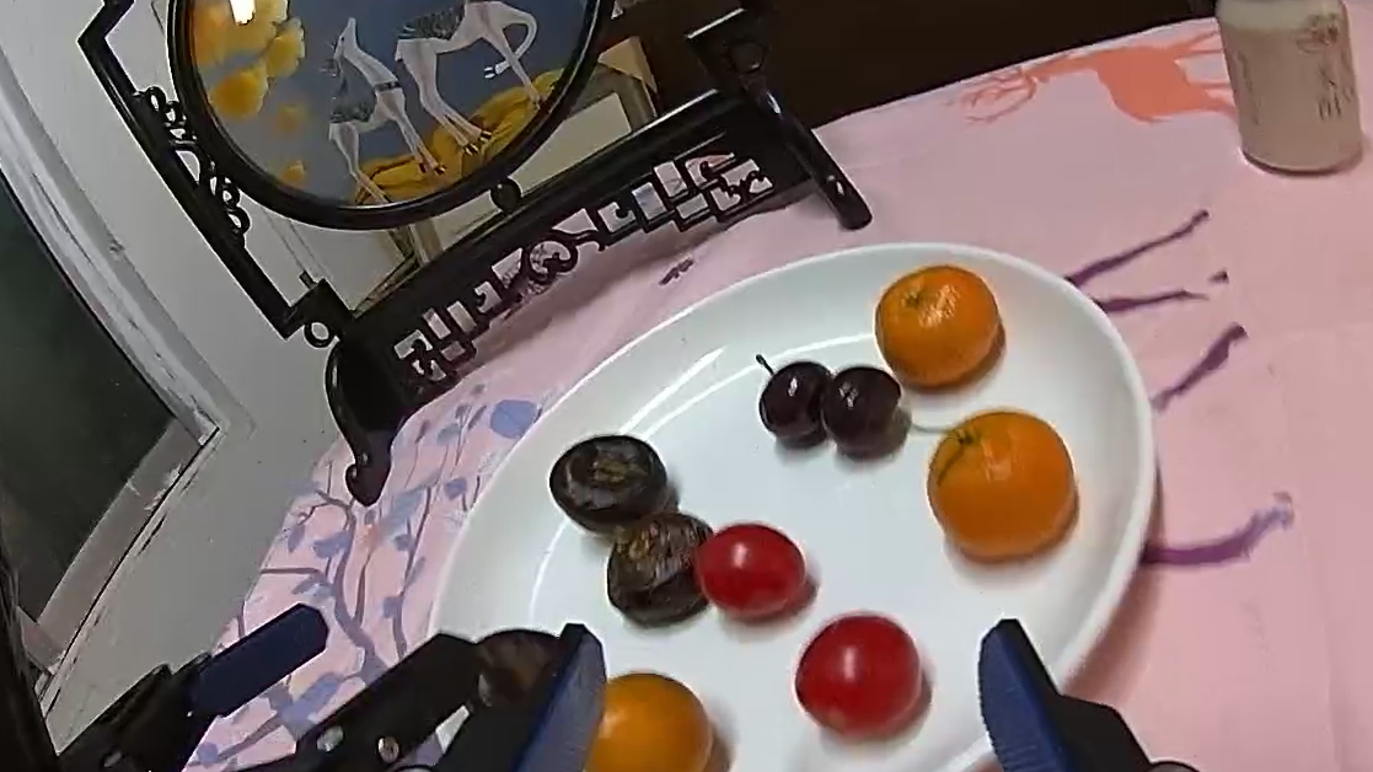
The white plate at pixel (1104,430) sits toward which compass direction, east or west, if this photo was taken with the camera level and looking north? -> east
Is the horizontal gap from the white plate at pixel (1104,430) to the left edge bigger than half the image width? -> yes
